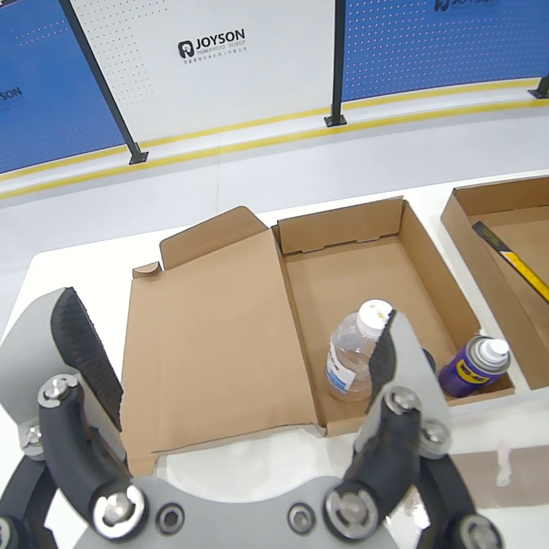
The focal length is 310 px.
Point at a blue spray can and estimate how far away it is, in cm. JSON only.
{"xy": [475, 361], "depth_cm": 31.1}
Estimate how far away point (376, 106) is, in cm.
220.6
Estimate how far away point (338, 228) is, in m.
0.512
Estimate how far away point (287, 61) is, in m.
1.885
